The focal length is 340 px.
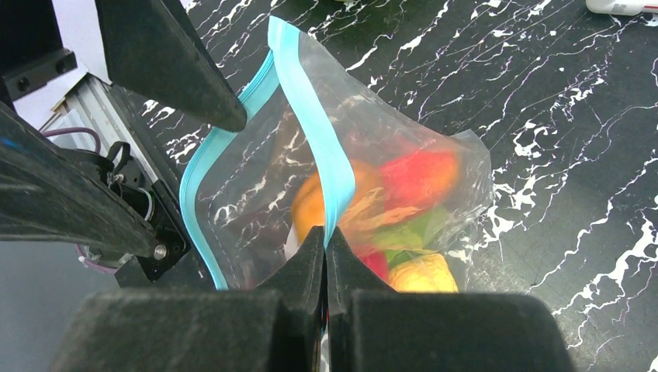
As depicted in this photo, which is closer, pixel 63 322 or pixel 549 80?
pixel 549 80

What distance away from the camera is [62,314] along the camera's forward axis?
18.41 inches

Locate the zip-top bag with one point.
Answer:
(365, 132)

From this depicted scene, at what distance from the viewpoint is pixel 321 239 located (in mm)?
126

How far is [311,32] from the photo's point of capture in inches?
19.07

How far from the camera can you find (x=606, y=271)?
29.6 cm

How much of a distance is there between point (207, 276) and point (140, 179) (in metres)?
0.193

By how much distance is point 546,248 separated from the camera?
31.5 cm

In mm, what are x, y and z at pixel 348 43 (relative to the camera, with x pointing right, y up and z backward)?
(26, 199, -458)

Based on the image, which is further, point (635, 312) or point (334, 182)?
point (635, 312)

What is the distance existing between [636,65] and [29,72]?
19.29 inches

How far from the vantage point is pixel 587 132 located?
0.335 m

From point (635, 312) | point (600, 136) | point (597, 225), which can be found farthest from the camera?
point (600, 136)

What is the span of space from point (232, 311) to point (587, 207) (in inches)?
14.93

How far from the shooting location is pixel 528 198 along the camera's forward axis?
0.333 meters

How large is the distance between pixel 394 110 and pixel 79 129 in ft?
1.755

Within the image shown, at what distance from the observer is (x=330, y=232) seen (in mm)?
126

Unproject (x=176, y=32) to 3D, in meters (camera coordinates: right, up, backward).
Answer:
(-0.069, 0.071, -0.150)
